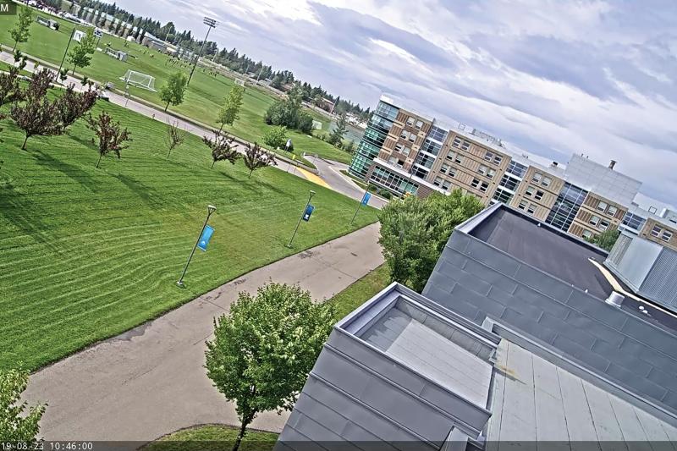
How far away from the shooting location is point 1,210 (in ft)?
79.7

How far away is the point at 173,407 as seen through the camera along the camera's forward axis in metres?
17.9

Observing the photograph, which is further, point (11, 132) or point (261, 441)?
point (11, 132)

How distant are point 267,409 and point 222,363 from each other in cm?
191

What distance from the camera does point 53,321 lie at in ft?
63.2

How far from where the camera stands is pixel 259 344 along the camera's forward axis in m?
15.7

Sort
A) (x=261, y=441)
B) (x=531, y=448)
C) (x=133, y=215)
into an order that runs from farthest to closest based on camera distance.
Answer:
(x=133, y=215), (x=261, y=441), (x=531, y=448)

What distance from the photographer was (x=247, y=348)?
16.1 metres

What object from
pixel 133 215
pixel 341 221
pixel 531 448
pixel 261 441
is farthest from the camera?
pixel 341 221

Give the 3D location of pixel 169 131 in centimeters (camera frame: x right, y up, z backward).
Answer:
(-1647, 916, -5306)

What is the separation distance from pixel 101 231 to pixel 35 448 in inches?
684

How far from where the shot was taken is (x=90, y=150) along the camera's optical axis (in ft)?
124

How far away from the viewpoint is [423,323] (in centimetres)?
1739

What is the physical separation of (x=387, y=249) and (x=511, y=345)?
56.2ft

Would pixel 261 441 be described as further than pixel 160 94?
No

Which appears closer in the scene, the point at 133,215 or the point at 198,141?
the point at 133,215

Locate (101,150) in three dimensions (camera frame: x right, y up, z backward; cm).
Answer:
(-1506, 478, -3450)

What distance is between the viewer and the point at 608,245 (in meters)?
76.5

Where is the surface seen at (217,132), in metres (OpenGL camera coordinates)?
(-12.40, 9.50, -55.53)

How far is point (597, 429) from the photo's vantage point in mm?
14641

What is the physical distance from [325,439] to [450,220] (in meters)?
27.6

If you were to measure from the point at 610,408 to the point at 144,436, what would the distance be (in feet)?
46.9

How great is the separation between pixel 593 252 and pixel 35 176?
3420 centimetres
